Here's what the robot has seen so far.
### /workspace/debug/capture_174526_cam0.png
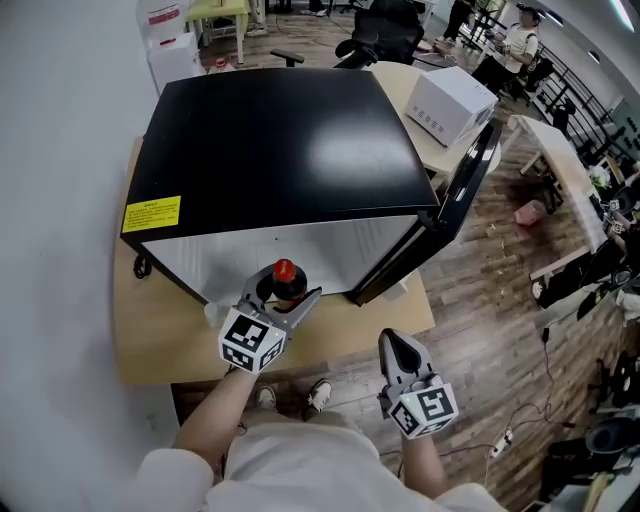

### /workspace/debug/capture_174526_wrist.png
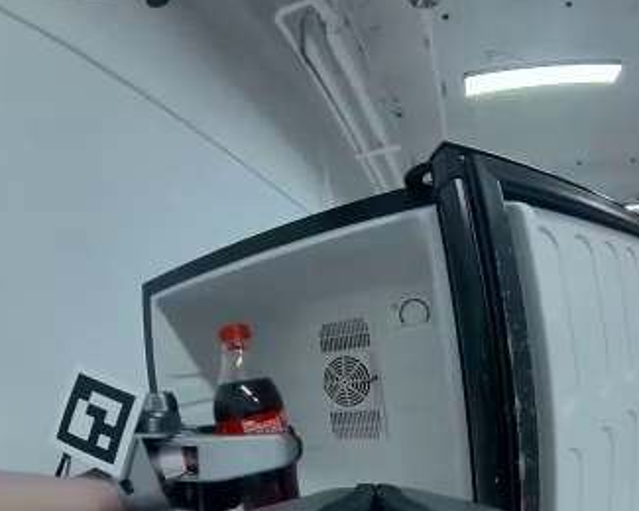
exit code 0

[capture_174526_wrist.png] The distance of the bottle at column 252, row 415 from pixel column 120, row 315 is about 83.0 centimeters.
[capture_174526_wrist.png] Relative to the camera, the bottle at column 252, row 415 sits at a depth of 22.1 centimeters.
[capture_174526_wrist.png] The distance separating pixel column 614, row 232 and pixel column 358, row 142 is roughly 238.3 centimeters.
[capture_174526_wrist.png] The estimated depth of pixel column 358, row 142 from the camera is 244.8 centimeters.
